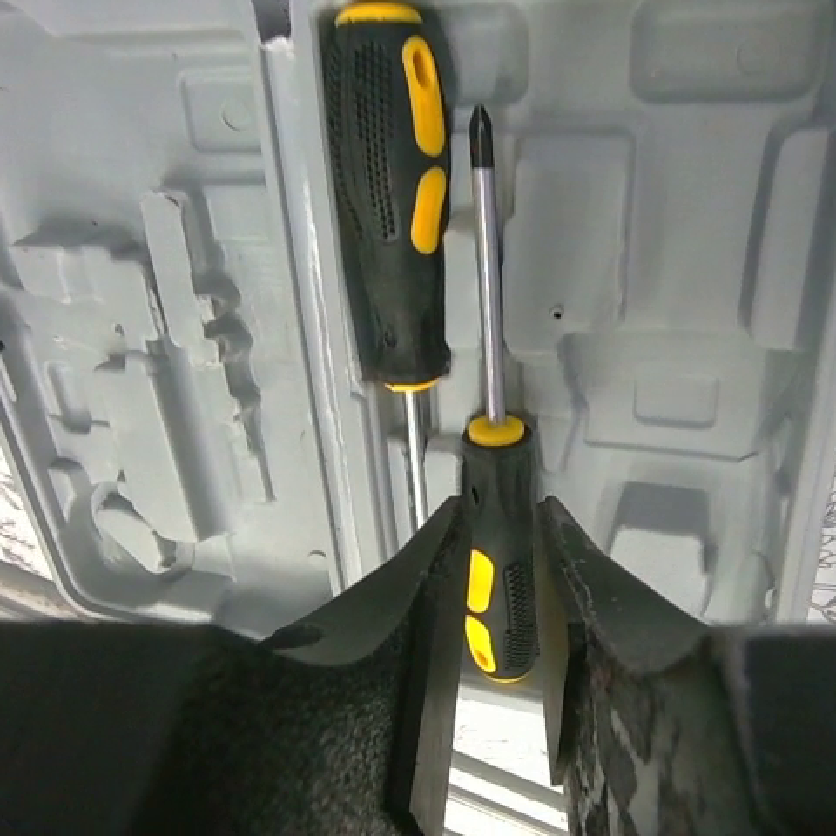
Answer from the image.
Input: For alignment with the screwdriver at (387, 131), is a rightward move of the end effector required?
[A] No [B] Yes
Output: A
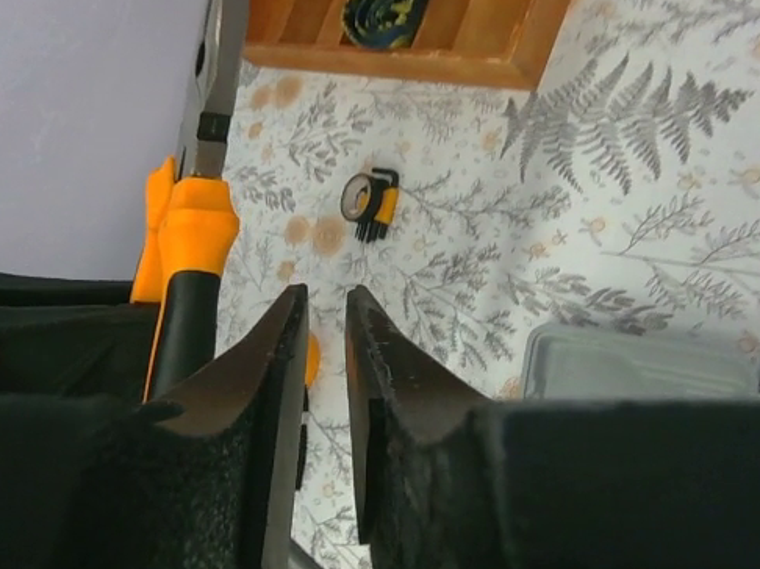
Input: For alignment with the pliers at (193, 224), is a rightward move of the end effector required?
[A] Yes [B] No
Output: B
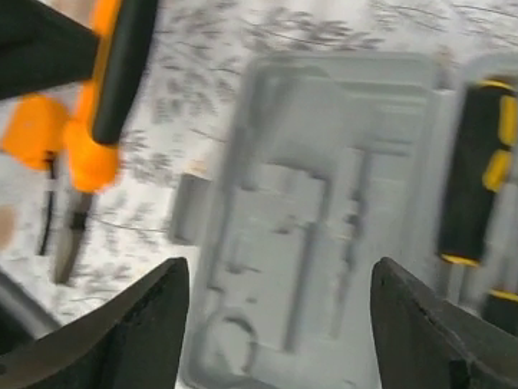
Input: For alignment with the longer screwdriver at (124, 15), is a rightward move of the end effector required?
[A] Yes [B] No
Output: B
